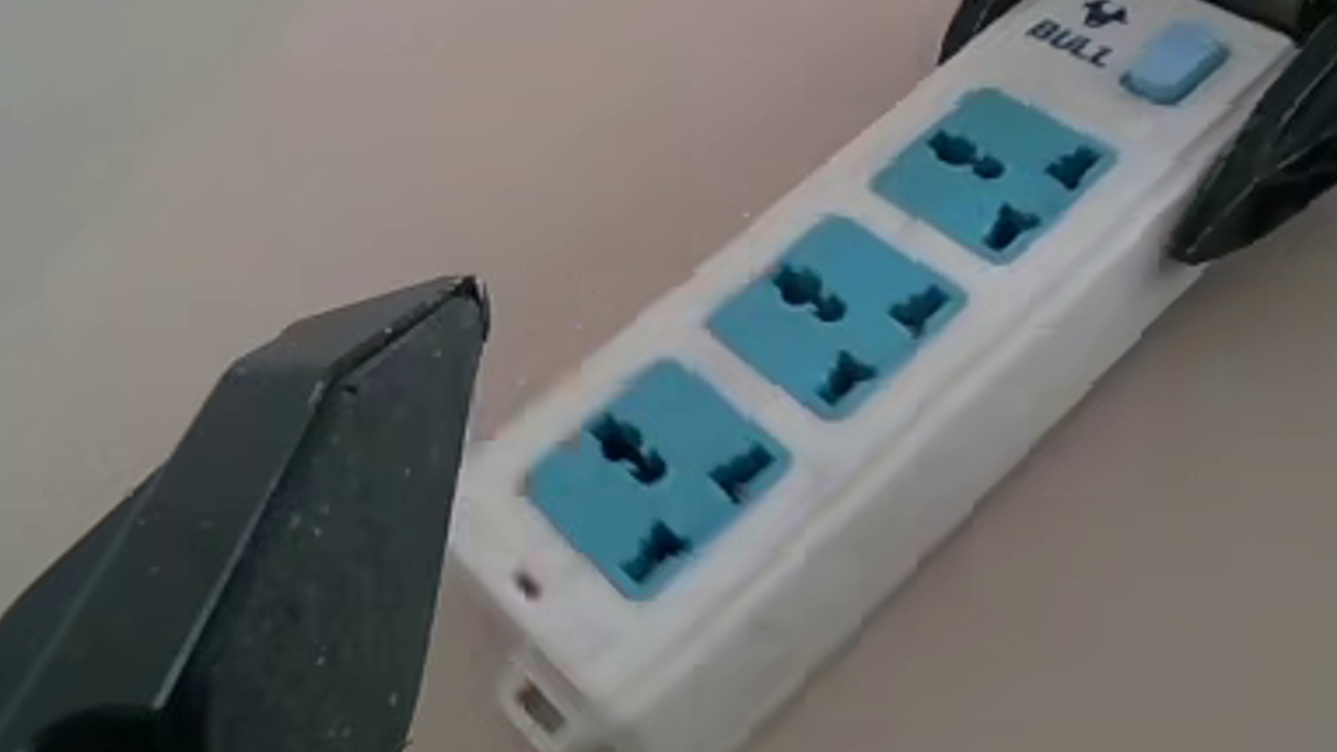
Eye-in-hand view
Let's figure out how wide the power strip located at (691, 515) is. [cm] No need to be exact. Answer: 6 centimeters
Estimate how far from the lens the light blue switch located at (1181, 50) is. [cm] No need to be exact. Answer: 27 centimeters
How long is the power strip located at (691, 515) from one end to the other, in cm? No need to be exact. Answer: 18 centimeters
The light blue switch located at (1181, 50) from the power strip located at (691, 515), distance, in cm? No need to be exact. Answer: 13 centimeters
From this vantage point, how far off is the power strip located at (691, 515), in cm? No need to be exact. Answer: 22 centimeters
